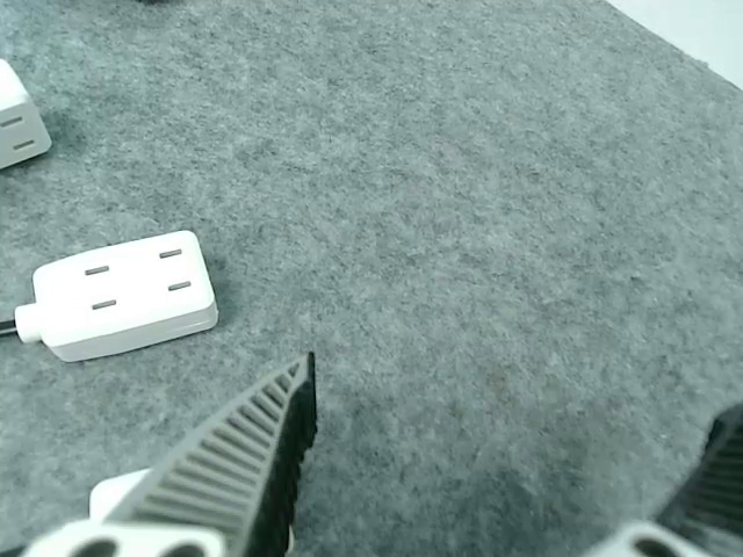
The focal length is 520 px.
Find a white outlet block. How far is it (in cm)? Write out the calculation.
Pixel: (122, 293)
Opposite edges: (99, 249), (125, 351)
Span in pixels = √((125 - 99)² + (351 - 249)²) = 105 px
True span ≈ 3.3 cm
Distance from the camera = focal length × true span / span in pixels = 520 × 3.3 / 105 = 16.3 cm
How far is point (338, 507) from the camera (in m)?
0.166
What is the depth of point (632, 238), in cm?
26.4
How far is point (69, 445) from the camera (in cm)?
15.4
